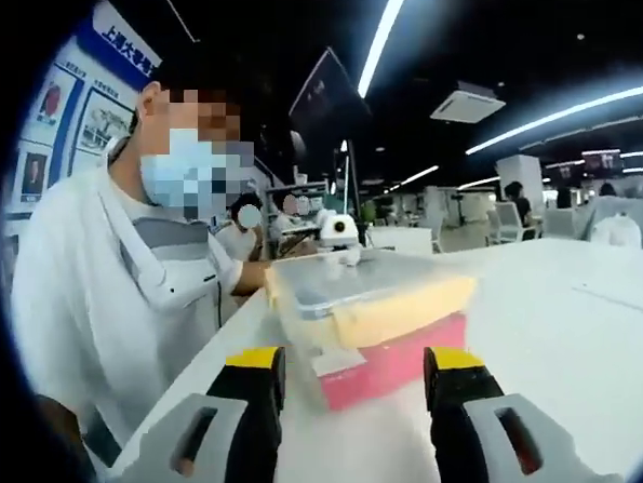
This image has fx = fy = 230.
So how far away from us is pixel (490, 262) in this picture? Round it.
Maybe 49 centimeters.

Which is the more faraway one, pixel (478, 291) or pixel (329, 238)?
Pixel (329, 238) is further.

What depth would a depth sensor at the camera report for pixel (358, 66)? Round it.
210 centimeters.

